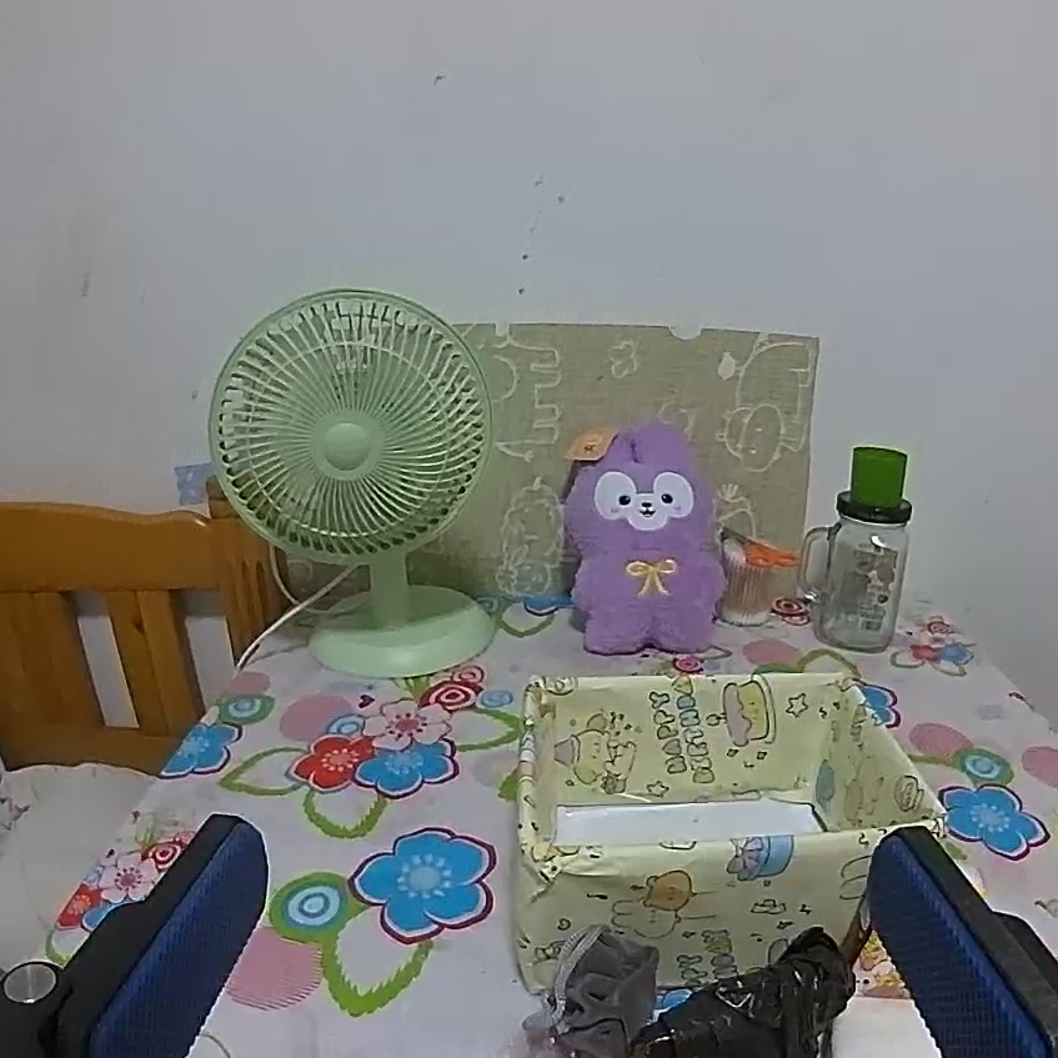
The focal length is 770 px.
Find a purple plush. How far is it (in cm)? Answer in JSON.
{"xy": [643, 509], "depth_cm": 68.8}
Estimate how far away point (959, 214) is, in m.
0.660
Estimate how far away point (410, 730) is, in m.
0.571
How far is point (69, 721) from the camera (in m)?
0.849
